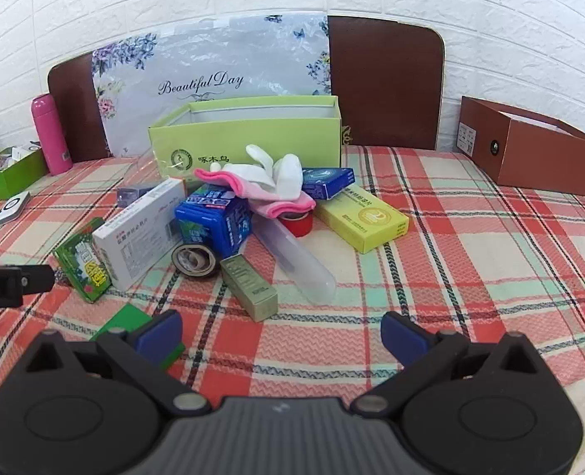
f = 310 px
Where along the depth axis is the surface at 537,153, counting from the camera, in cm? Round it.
36cm

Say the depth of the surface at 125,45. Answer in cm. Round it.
46cm

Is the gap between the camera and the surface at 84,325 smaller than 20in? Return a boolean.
true

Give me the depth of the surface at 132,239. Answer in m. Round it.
0.25m

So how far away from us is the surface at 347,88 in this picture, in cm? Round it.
50cm

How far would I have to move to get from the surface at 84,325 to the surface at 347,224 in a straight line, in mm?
272mm

